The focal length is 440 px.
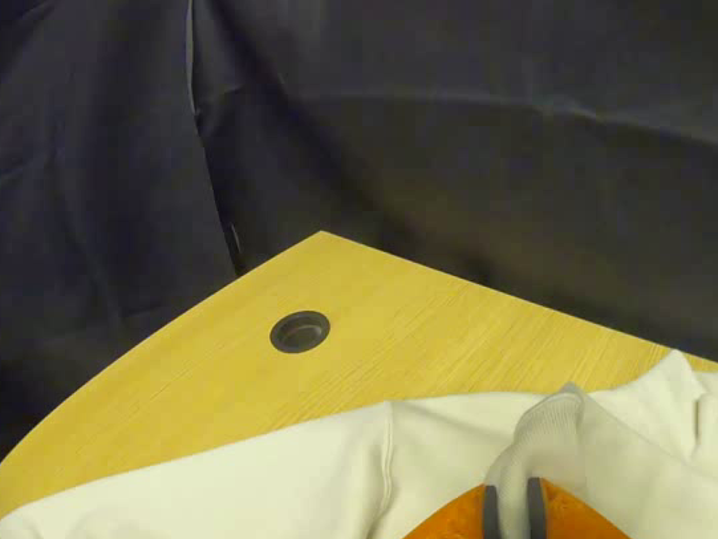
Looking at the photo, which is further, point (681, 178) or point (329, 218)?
point (329, 218)

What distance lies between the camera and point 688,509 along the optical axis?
0.132 meters

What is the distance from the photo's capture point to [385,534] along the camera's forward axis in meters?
0.185

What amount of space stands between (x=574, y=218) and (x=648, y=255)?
0.220ft

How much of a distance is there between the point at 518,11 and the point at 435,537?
0.349 m

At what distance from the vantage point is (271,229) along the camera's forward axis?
26.65 inches

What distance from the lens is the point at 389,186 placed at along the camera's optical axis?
1.419 ft

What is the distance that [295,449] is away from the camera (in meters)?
0.240

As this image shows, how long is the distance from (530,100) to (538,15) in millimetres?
77

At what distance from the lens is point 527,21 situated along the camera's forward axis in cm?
24.7

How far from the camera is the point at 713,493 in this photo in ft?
0.437

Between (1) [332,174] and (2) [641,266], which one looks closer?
(2) [641,266]

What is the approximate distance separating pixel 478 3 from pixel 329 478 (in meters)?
0.384

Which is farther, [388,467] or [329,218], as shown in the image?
[329,218]

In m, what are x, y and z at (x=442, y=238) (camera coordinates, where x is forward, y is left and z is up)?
(0.411, -0.081, 0.035)

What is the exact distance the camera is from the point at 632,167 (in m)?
0.240

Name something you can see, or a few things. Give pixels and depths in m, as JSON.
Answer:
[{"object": "cream long-sleeved garment", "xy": [286, 511], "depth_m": 0.198}, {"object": "wooden table", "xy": [405, 339], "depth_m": 0.349}]

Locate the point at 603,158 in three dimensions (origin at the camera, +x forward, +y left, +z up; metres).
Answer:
(0.254, -0.164, 0.093)
